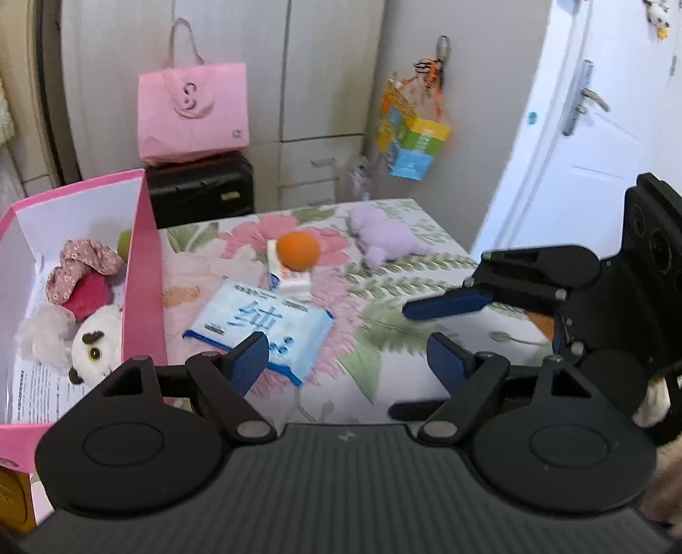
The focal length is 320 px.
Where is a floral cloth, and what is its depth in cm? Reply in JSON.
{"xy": [370, 364], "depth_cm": 28.7}
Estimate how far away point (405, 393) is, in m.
0.267
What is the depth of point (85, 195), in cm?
27.1
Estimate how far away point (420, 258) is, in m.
0.416
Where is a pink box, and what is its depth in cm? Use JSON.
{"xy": [98, 208], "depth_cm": 28.9}
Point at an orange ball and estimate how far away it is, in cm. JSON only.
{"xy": [297, 249], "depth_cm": 32.2}
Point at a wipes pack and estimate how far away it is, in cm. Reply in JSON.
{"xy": [294, 327], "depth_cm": 28.2}
